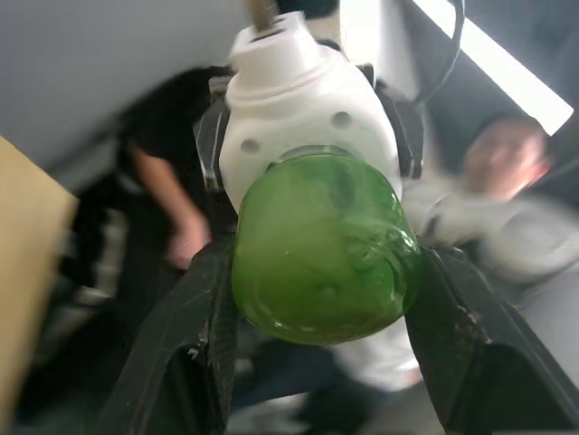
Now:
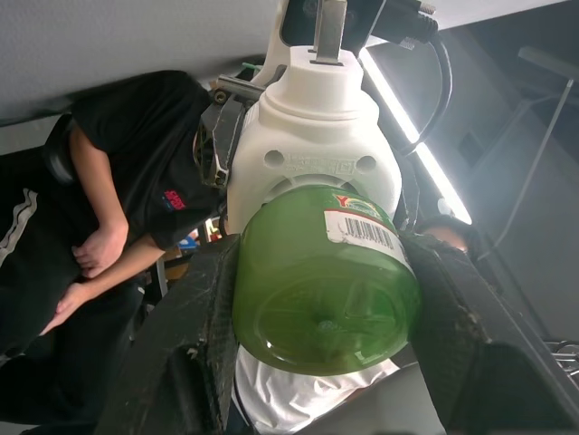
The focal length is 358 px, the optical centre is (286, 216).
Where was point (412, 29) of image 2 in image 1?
out of view
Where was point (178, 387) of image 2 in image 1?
on the gripper
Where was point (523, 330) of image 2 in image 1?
on the gripper
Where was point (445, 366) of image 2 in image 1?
on the gripper
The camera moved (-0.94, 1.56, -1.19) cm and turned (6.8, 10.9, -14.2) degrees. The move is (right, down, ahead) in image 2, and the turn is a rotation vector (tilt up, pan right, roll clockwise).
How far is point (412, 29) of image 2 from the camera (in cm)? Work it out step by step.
In image 1: out of view, so can't triangulate
Estimated depth ≈ 17.4 cm
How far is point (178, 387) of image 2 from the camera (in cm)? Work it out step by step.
In image 1: it moves with the camera, so can't triangulate
Estimated depth ≈ 5.9 cm
